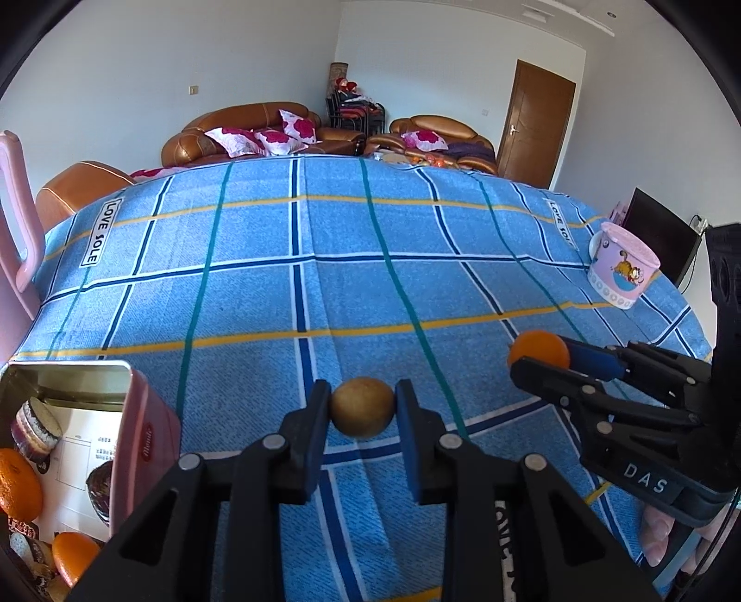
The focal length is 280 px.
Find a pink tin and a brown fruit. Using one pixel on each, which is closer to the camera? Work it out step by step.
Pink tin: pixel (144, 445), depth ~ 8.2 cm
Brown fruit: pixel (362, 408), depth ~ 10.4 cm
Comparison: 8.2 < 10.4
Answer: pink tin
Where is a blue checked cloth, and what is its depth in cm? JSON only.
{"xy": [371, 278], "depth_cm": 22.2}
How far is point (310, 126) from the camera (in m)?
2.48
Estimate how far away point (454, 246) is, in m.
0.27
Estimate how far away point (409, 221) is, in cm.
27.9
